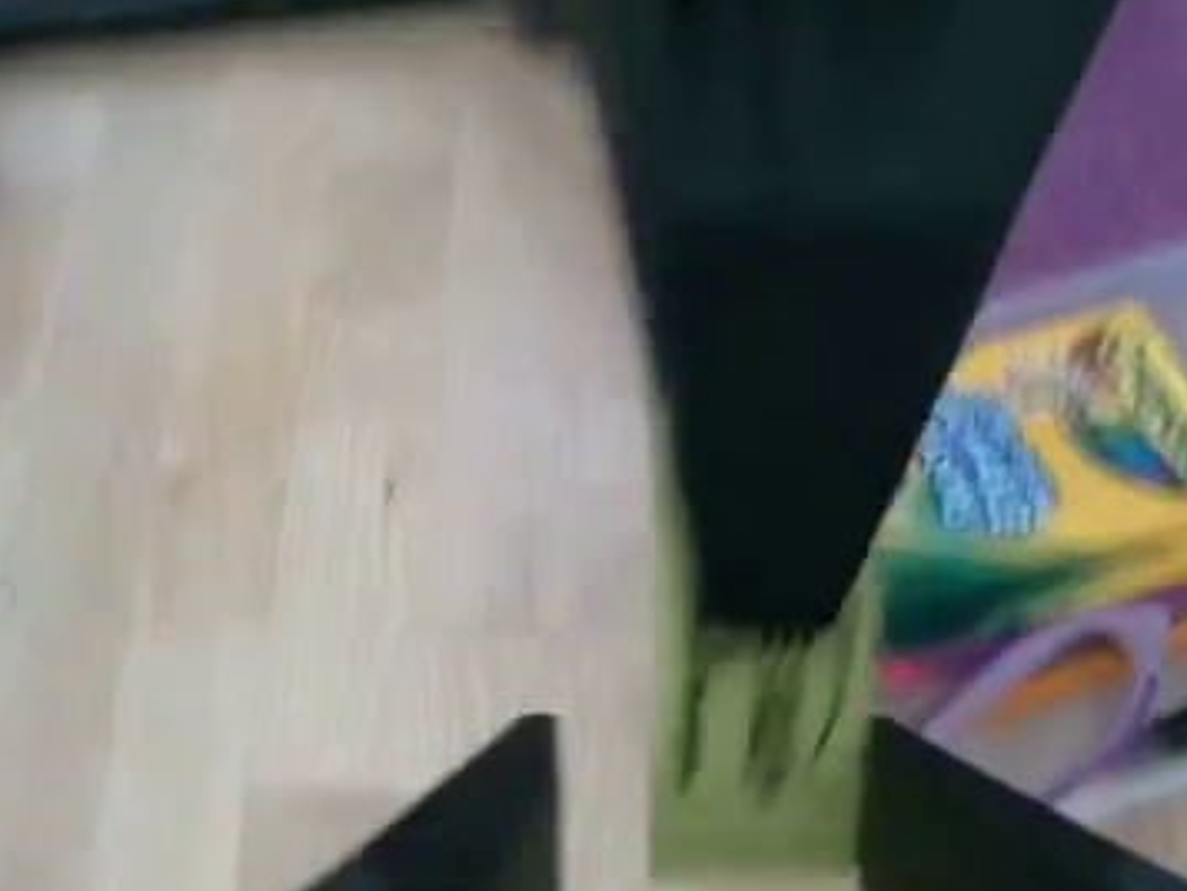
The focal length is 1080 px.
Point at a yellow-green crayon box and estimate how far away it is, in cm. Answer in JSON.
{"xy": [1085, 487], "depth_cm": 25.8}
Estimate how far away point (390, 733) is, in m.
0.311
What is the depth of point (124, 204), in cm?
39.2
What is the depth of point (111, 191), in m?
0.395
